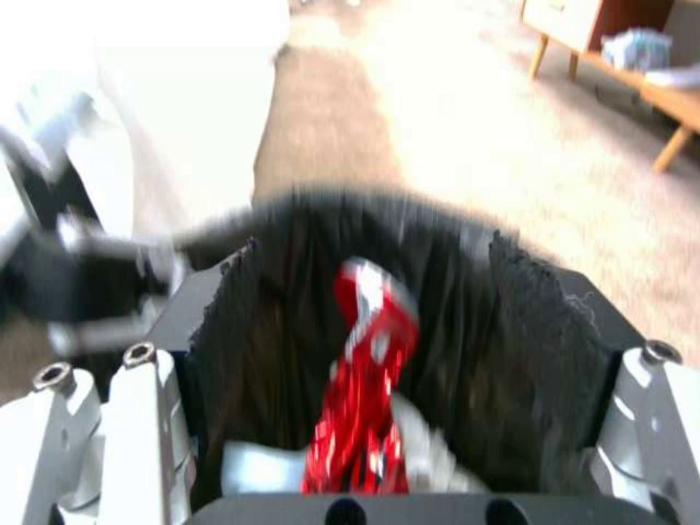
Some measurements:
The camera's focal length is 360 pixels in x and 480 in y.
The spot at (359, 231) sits 0.225 m from the camera.
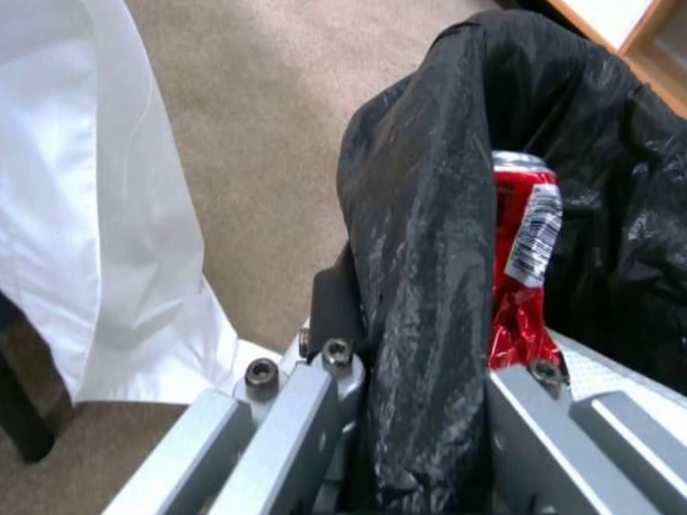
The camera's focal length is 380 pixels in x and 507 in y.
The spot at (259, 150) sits 0.653 m from the camera.
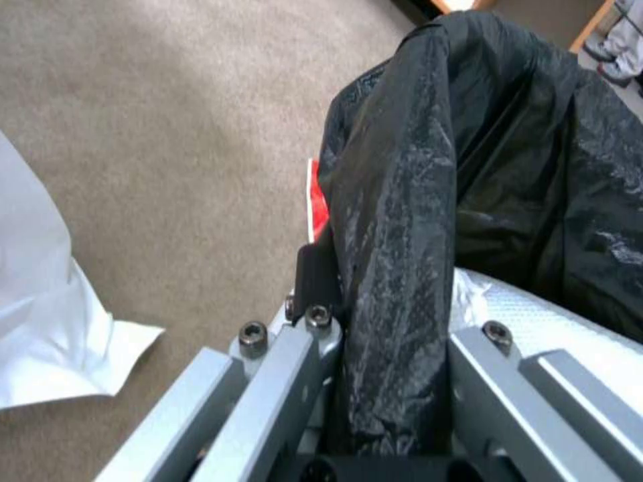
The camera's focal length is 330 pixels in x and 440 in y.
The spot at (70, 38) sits 0.616 m from the camera.
